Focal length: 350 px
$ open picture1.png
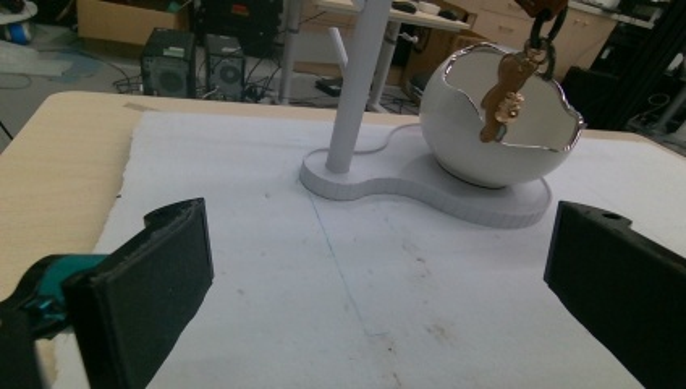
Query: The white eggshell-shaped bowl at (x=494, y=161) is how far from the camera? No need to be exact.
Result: 28 cm
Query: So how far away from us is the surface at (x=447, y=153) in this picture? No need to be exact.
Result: 30 cm
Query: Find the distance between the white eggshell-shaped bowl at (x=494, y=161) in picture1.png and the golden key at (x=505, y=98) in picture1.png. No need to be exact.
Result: 5 cm
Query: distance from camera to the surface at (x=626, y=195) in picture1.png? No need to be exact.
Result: 41 cm
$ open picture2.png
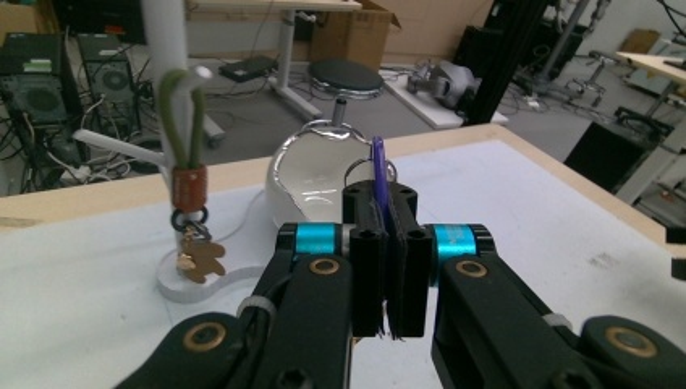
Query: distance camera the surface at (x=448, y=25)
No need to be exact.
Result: 309 cm
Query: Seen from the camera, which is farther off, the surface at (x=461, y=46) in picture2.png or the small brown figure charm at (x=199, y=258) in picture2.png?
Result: the surface at (x=461, y=46) in picture2.png
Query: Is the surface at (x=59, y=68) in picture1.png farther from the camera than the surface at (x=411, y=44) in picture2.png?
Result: no
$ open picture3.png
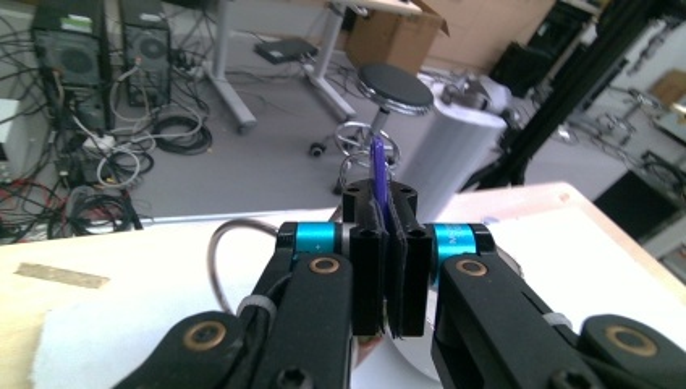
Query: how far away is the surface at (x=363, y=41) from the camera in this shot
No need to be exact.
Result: 234 cm
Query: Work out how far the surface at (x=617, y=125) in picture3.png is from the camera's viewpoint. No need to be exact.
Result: 339 cm
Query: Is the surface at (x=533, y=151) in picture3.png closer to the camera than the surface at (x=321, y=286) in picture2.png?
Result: no
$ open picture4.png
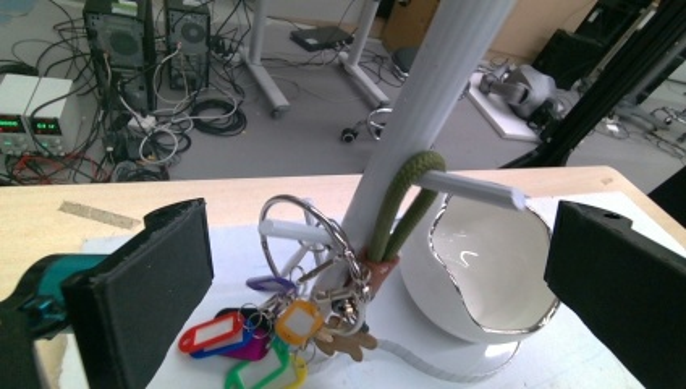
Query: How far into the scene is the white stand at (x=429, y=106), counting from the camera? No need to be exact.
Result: 12 cm
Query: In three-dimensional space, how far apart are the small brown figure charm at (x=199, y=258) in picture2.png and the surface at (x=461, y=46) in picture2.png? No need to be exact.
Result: 332 cm
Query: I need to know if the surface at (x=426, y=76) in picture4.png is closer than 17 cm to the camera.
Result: yes
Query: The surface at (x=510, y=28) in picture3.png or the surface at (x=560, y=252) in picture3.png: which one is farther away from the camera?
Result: the surface at (x=510, y=28) in picture3.png
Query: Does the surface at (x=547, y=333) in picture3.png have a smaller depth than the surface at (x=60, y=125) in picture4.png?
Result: yes
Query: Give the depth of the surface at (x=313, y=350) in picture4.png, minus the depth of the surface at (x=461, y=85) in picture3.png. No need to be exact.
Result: -224 cm
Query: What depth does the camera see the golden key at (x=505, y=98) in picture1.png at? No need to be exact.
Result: 25 cm
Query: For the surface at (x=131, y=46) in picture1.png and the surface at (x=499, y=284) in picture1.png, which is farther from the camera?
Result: the surface at (x=131, y=46) in picture1.png
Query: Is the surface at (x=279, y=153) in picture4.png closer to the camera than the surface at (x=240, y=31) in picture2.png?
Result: yes
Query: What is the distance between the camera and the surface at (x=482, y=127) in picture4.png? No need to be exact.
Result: 213 cm
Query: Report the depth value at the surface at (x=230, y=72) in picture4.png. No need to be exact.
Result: 171 cm
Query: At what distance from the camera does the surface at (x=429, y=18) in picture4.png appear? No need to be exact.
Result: 203 cm
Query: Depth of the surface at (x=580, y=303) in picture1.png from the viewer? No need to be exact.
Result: 8 cm
